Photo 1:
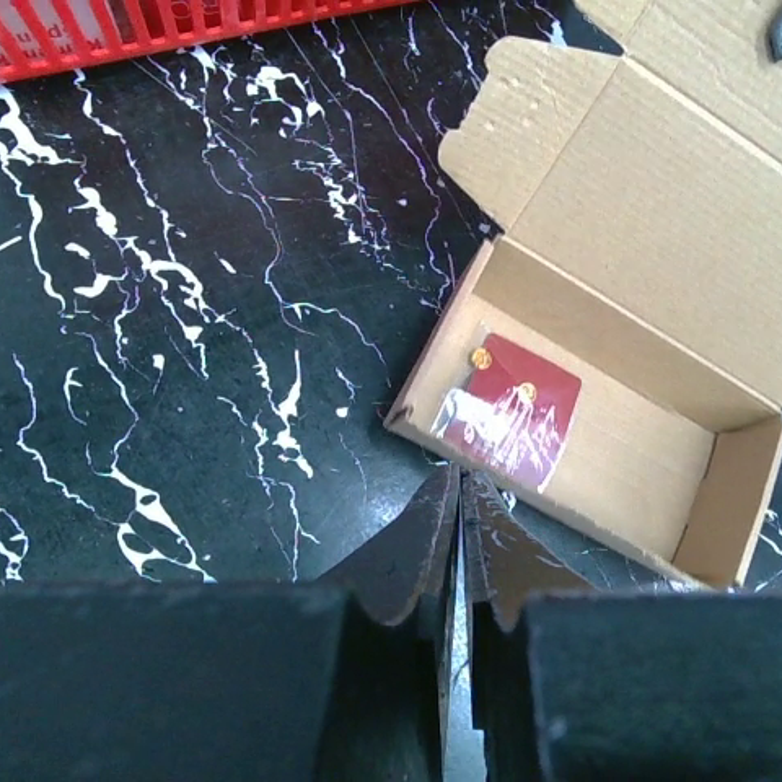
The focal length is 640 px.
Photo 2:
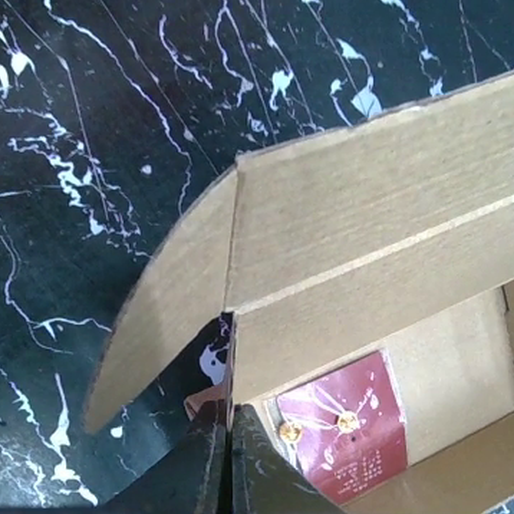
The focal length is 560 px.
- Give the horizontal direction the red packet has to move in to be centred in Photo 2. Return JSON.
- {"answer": "left"}
